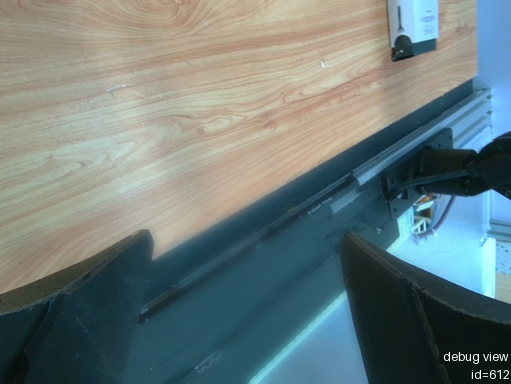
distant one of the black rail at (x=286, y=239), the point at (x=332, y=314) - the point at (x=332, y=314)
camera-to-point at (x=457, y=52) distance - 54.6 cm
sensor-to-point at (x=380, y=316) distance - 10.5 cm
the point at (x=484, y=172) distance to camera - 40.0 cm
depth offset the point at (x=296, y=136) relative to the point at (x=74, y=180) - 12.2 cm
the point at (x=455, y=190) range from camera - 44.3 cm
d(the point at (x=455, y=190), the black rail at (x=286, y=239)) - 25.4 cm
